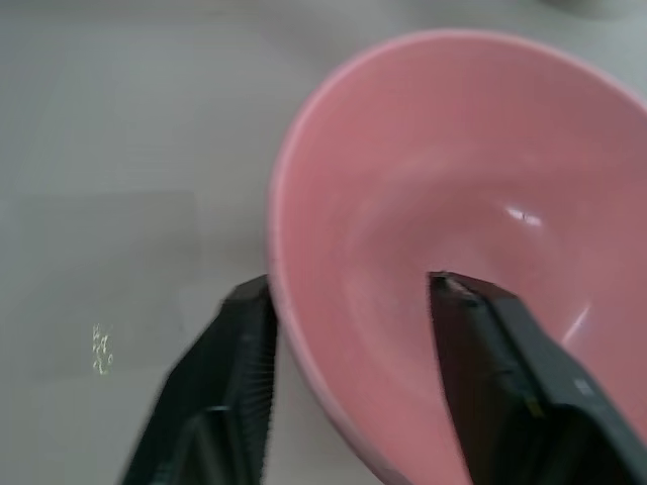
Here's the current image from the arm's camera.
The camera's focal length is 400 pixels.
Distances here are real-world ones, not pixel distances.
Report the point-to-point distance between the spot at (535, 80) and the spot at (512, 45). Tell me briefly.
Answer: Looks like 1.4 cm.
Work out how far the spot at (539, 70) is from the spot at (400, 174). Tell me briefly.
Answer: Roughly 5.1 cm in a straight line.
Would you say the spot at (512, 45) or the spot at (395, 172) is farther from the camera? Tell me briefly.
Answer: It would be the spot at (395, 172).
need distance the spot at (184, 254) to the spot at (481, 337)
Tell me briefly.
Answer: Just about 9.7 cm.
